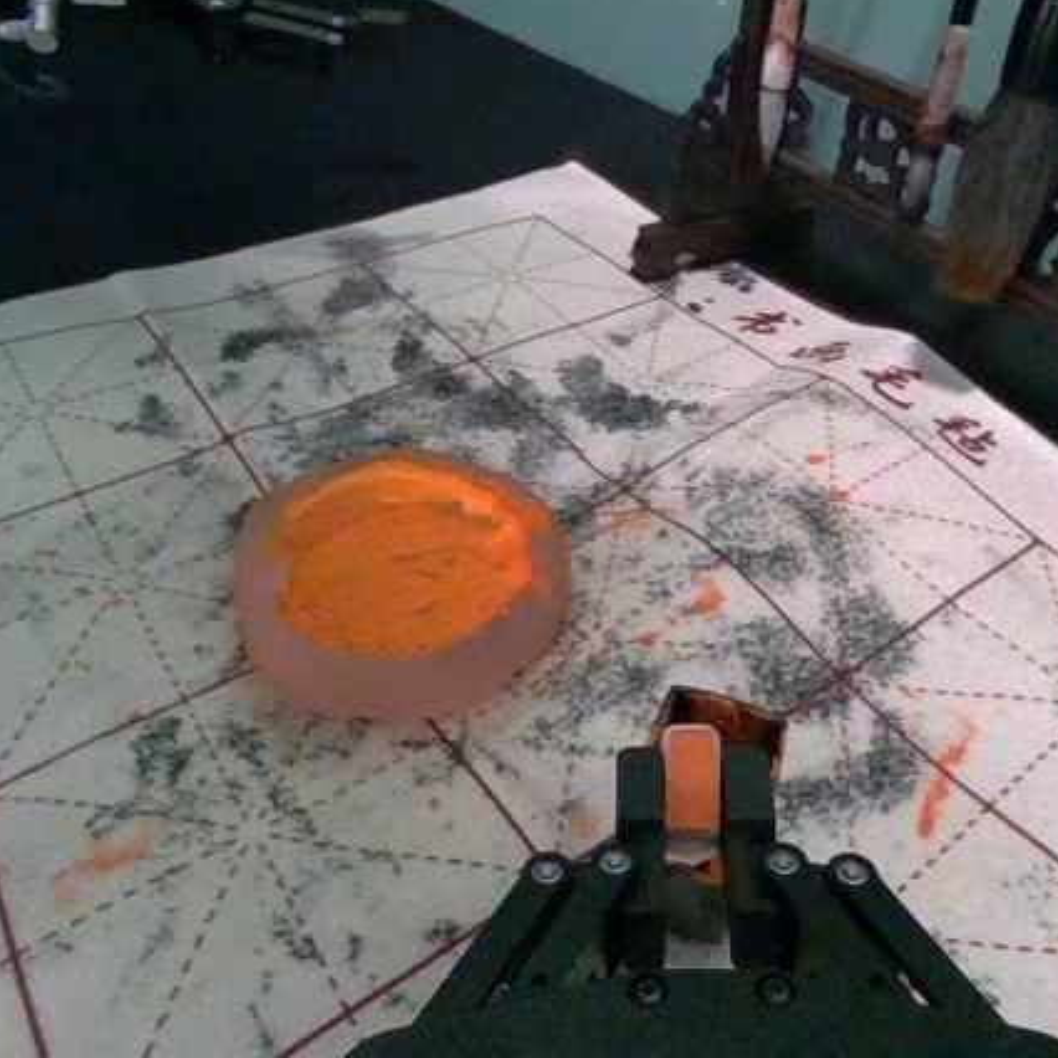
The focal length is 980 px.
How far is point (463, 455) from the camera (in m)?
0.345
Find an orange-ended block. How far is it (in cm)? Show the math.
Position in the image: (696, 786)
Opposite edges: (690, 723), (690, 865)
Span in pixels = 865 − 723 = 142 px
Physical span ≈ 2.2 cm
Distance from the camera = focal length × physical span / span in pixels = 980 × 2.2 / 142 = 15.2 cm
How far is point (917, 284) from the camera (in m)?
0.457
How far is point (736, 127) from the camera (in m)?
0.426
